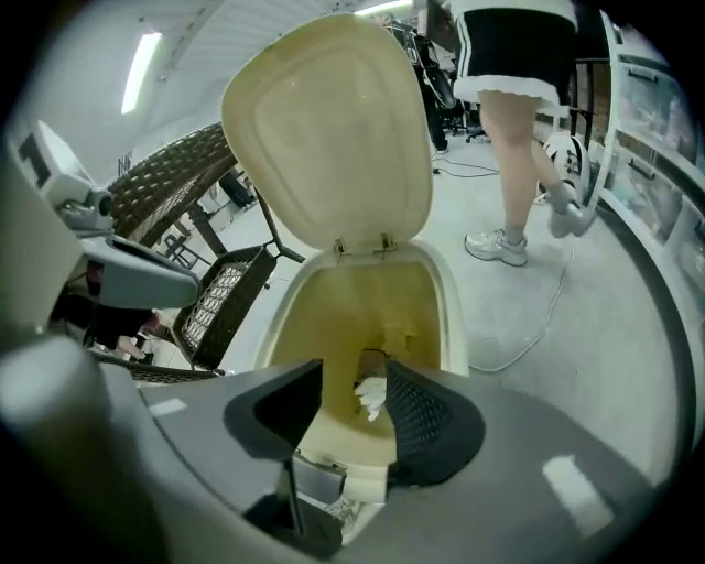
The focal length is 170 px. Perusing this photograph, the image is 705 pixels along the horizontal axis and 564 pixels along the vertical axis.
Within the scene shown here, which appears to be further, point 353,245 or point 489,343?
point 489,343

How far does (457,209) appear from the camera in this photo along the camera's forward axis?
81.0 centimetres

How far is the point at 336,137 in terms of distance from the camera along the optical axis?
12.6 centimetres

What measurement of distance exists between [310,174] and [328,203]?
0.040 metres

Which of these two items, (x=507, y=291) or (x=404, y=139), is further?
(x=507, y=291)

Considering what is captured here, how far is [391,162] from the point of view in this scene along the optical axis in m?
0.137

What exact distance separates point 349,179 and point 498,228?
2.817 ft

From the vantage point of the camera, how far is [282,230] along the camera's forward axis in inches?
57.14

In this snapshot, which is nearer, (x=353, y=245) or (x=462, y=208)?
(x=353, y=245)

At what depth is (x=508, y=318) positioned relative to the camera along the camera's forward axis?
0.422m

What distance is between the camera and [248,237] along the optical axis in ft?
5.728

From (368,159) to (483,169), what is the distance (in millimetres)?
1575

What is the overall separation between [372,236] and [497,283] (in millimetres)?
580

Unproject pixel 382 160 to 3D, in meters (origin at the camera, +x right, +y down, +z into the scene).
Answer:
(0.025, -0.114, 0.137)

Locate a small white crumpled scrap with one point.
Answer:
(371, 398)

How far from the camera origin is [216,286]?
504 millimetres

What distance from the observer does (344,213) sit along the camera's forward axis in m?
0.196

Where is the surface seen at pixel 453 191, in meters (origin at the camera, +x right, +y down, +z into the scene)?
(0.647, -0.594, 0.936)
